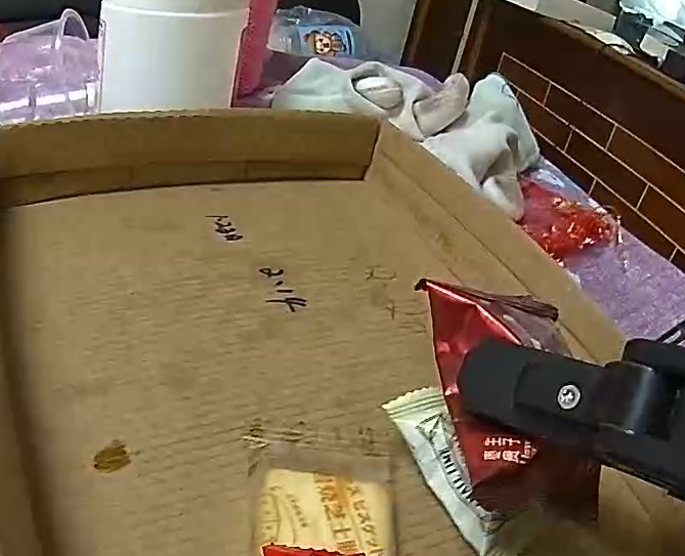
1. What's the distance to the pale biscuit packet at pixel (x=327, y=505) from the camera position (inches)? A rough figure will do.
6 in.
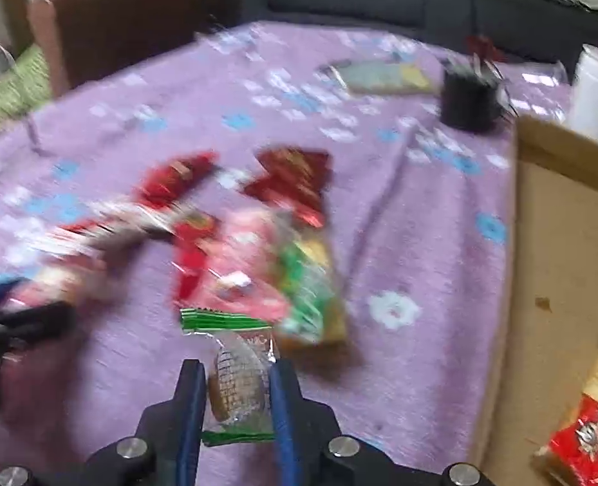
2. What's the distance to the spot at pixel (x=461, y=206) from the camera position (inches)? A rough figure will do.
10 in.
